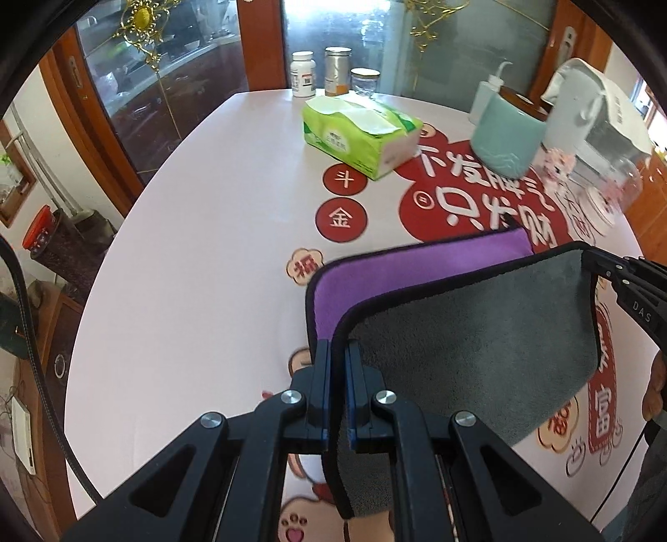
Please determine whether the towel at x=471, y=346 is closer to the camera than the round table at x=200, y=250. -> yes
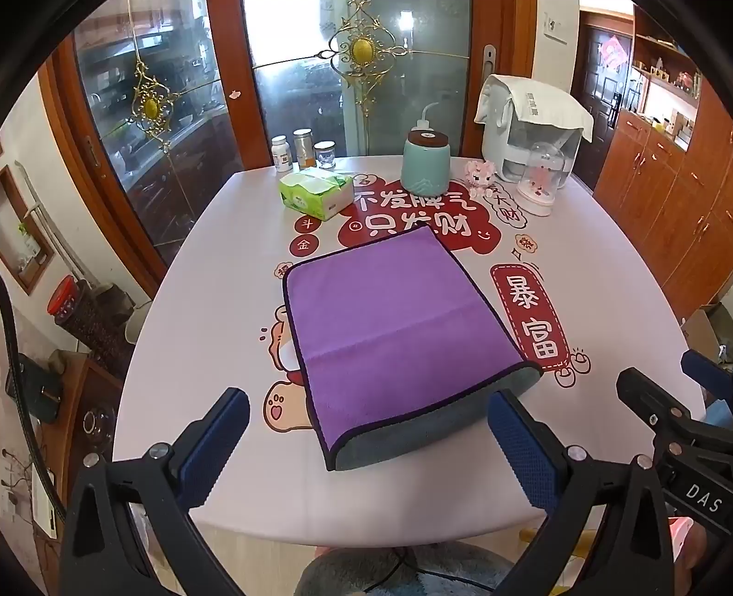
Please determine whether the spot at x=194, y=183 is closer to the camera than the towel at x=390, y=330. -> no
